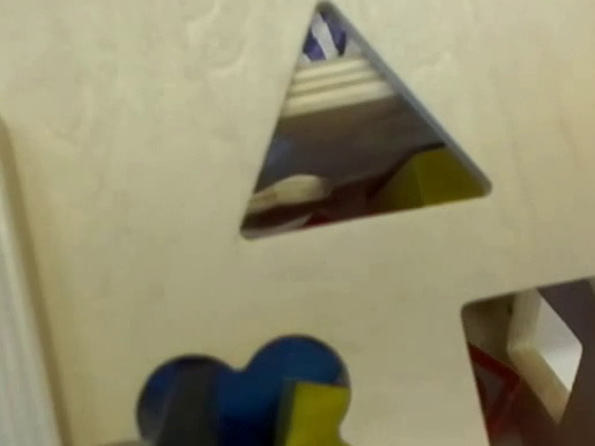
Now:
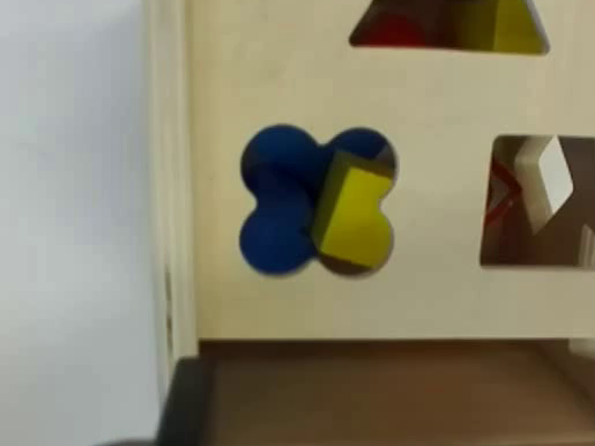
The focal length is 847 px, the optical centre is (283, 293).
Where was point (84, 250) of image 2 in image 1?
out of view
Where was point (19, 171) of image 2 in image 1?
hidden
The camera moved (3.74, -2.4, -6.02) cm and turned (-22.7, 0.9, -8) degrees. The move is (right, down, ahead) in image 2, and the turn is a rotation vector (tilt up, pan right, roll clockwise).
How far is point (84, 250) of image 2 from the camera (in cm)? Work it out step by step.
In image 1: out of view, so can't triangulate
Depth ≈ 33.7 cm
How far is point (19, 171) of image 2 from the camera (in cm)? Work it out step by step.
In image 1: hidden, so can't triangulate
Depth ≈ 32.5 cm
